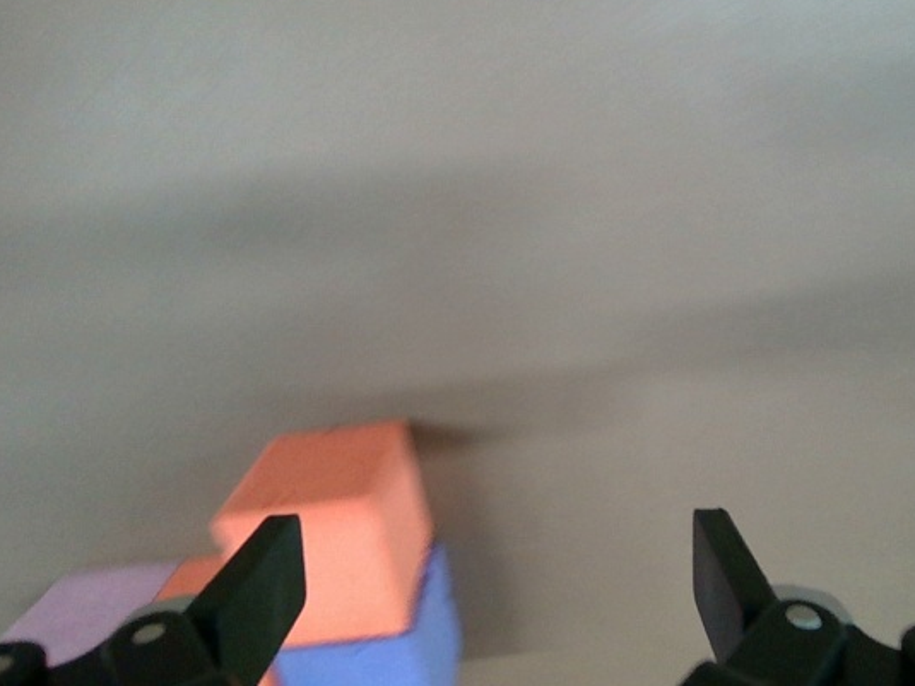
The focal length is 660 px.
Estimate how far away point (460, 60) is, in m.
0.252
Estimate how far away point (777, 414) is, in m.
0.291
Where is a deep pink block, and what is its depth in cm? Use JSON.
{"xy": [86, 604], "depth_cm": 29.8}
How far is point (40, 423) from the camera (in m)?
0.298
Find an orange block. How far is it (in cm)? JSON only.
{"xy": [353, 484], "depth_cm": 25.4}
